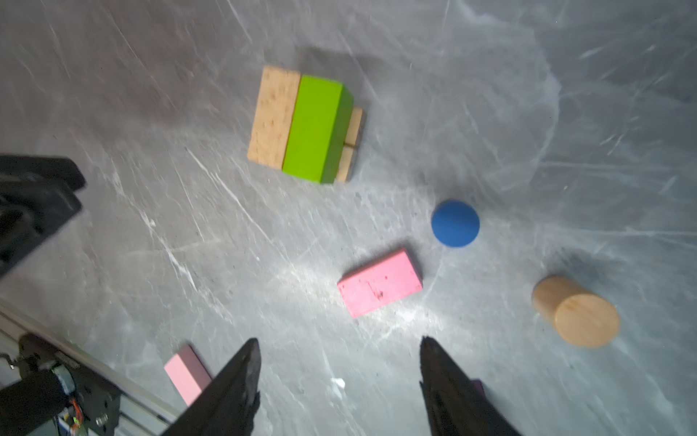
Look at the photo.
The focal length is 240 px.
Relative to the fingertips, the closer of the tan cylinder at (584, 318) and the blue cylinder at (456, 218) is the blue cylinder.
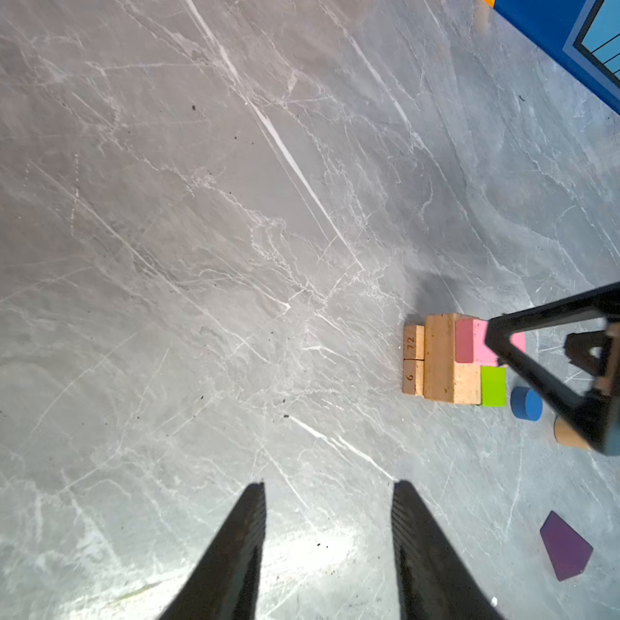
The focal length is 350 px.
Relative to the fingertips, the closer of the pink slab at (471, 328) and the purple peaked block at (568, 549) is the pink slab.
